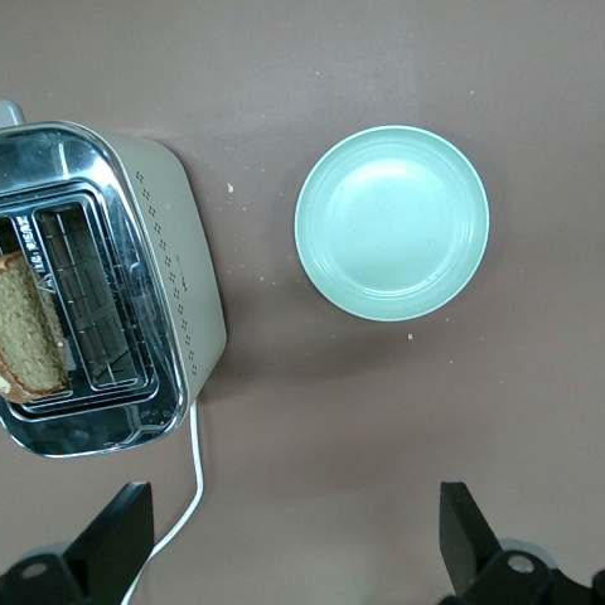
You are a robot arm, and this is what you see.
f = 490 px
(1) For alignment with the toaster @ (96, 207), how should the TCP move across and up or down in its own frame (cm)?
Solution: Left: 15.2 centimetres, then up: 11.7 centimetres
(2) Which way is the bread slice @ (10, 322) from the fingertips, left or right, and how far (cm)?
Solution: Left: 21.4 centimetres
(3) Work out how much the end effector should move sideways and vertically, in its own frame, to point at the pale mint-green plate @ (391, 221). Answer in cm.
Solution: Right: 7.5 centimetres, then up: 12.3 centimetres
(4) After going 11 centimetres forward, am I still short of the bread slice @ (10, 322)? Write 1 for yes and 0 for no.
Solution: 1
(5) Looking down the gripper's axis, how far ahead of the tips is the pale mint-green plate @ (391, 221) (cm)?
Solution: About 36.5 centimetres
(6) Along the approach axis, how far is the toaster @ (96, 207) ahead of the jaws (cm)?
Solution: About 18.5 centimetres
